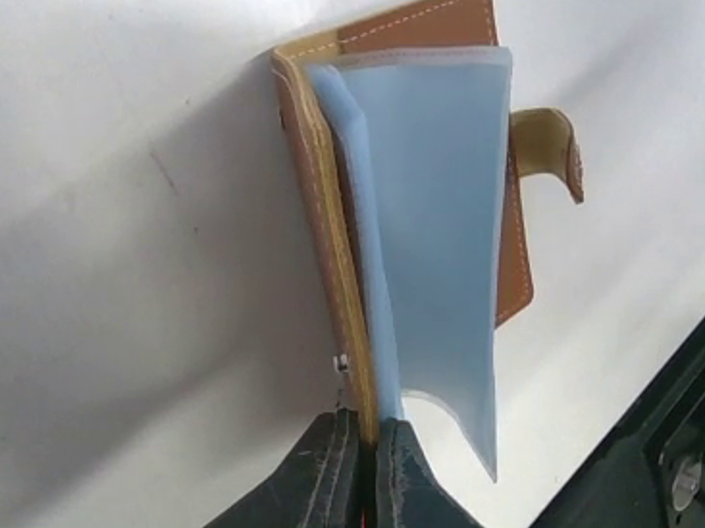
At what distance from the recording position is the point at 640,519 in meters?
0.348

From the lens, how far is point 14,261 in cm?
14.9

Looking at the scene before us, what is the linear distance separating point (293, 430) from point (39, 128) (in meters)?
0.097

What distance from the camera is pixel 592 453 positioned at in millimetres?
317

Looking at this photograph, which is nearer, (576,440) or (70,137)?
(70,137)

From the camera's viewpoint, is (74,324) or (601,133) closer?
(74,324)

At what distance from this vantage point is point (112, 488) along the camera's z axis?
0.557ft

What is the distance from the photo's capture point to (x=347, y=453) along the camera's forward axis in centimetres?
11.9

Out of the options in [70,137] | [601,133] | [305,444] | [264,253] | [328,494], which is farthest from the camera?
[601,133]

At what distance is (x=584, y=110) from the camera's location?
264 mm

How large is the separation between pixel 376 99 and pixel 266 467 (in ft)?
0.324

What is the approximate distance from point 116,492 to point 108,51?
0.308ft

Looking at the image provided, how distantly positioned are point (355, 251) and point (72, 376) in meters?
0.066

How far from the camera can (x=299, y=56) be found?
0.588 feet

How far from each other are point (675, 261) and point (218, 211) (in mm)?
235

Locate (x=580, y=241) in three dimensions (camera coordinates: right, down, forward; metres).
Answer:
(0.083, -0.008, 0.279)

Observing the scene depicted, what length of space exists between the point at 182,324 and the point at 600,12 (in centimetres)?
17.8

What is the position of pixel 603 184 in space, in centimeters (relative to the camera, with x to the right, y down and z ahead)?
(9.2, -2.9, 28.1)

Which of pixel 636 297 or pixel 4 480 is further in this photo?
pixel 636 297

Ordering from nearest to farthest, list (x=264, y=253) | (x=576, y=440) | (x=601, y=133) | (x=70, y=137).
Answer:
(x=70, y=137), (x=264, y=253), (x=601, y=133), (x=576, y=440)

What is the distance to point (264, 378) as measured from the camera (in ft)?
0.631

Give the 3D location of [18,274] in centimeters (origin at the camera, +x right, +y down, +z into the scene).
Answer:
(-6.4, 0.2, 15.0)

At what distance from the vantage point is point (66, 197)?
6.04 inches
